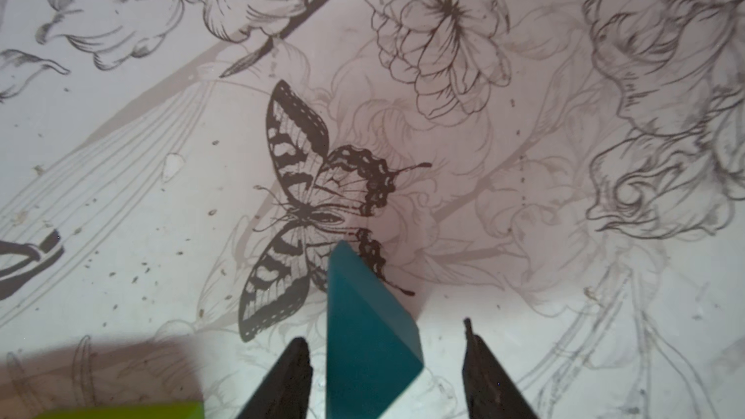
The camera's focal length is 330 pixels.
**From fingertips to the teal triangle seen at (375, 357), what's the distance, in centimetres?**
Close to 0.4 cm.

